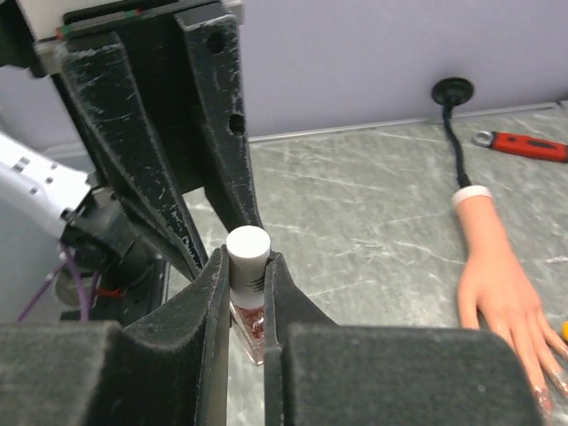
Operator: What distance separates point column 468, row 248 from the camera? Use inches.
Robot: 20 inches
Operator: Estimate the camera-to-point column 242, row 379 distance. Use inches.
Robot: 17 inches
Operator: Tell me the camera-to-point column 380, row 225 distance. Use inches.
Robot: 21 inches
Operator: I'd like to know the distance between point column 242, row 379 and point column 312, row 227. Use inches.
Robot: 9 inches
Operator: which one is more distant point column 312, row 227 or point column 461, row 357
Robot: Point column 312, row 227
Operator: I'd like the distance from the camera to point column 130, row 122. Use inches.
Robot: 5 inches
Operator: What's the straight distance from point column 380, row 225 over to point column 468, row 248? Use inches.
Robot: 4 inches
